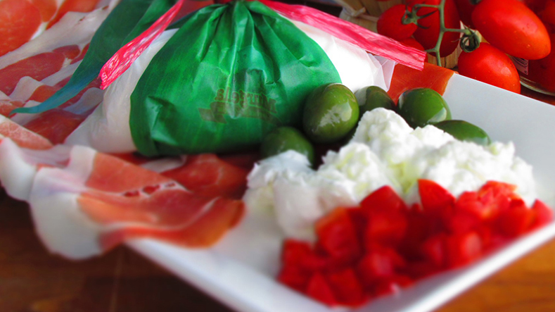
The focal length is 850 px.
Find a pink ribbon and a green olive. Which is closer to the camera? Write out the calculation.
Pink ribbon: pixel (283, 10), depth ≈ 37.3 cm
Green olive: pixel (330, 113), depth ≈ 33.4 cm
Depths: 33.4 < 37.3
Closer: green olive
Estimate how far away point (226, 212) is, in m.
0.31
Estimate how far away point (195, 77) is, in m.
0.34
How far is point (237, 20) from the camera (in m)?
0.35
